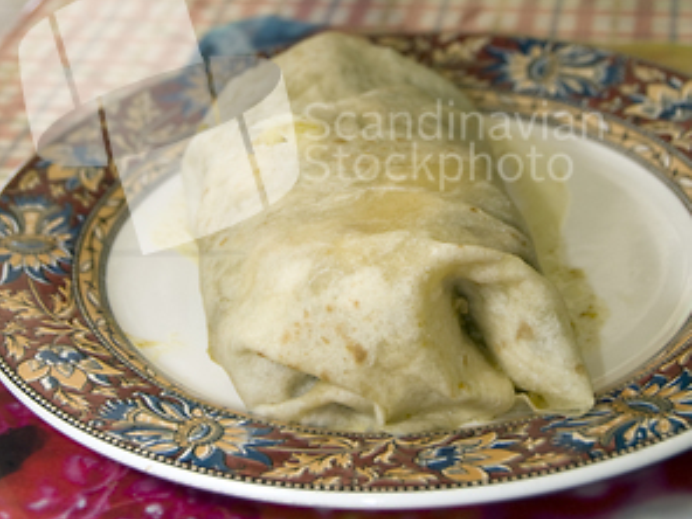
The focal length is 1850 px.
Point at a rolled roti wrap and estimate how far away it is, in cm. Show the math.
Position in the image: (379, 258)
Edge pixels: (248, 80), (482, 417)
Size in the image = sqrt((482 - 248)**2 + (417 - 80)**2) = 410 px
True size ~ 14.8 cm
Distance from the camera = focal length * true size / size in the image = 1850 * 14.8 / 410 = 66.8 cm
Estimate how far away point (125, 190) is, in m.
0.78
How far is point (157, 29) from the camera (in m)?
0.97
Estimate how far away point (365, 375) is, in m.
0.65
